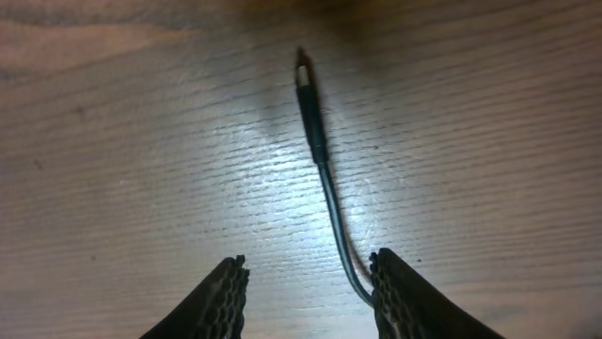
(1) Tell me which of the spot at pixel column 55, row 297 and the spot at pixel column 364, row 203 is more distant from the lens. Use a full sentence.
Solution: Between the spot at pixel column 364, row 203 and the spot at pixel column 55, row 297, the one that lies farther from the camera is the spot at pixel column 55, row 297.
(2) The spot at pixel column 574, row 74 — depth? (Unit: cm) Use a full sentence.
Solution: The estimated depth of the spot at pixel column 574, row 74 from the camera is 11.2 centimetres.
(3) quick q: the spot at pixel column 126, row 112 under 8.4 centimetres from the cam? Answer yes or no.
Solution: no
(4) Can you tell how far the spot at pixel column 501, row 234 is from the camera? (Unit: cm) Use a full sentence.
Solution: The camera's distance to the spot at pixel column 501, row 234 comes out to 15.0 centimetres.
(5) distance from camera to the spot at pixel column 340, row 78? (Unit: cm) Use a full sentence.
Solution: The camera sees the spot at pixel column 340, row 78 at a depth of 11.6 centimetres.
